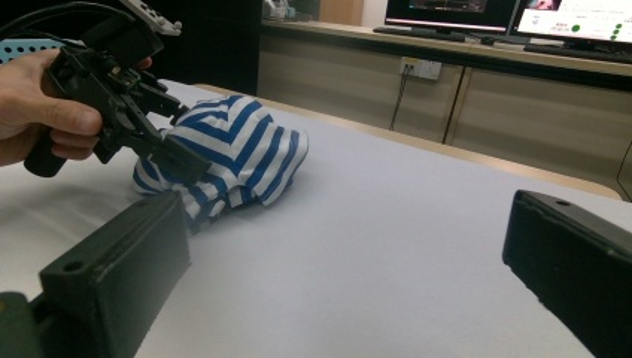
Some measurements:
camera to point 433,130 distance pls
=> 148 centimeters
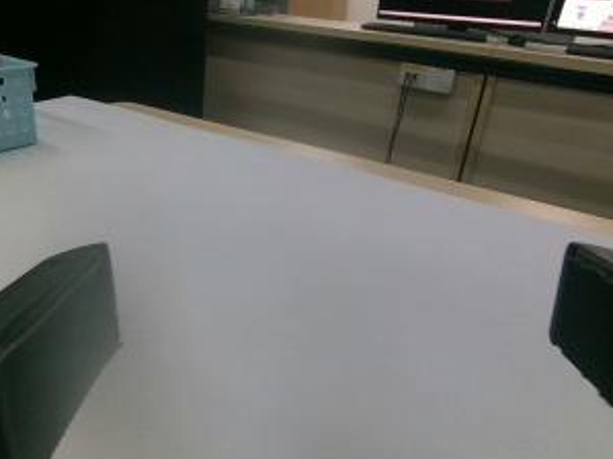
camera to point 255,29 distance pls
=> 131 centimeters
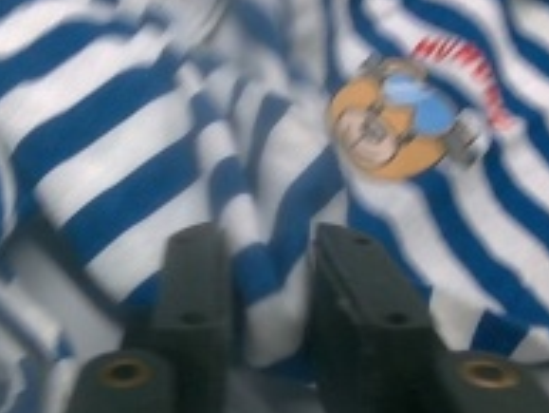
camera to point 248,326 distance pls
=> 9 centimeters
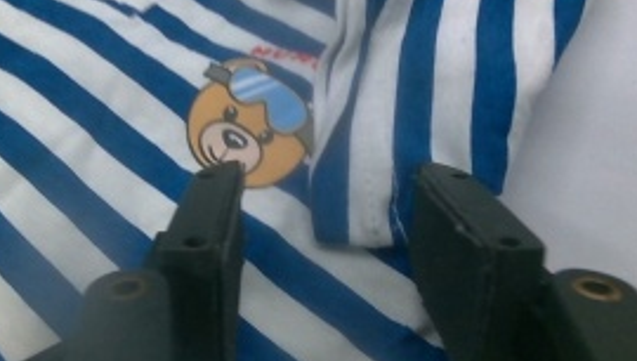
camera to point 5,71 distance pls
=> 14 centimeters
